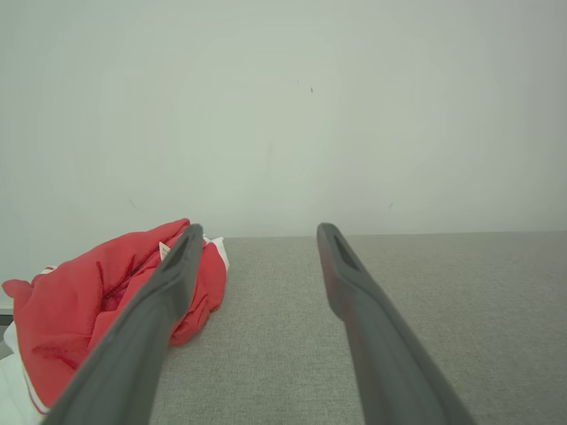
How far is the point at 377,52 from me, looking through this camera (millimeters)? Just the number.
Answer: 566
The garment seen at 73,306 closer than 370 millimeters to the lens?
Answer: Yep
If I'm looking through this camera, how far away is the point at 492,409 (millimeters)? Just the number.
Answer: 218
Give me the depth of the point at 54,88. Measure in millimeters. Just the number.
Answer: 552
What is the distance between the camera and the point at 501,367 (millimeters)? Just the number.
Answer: 251
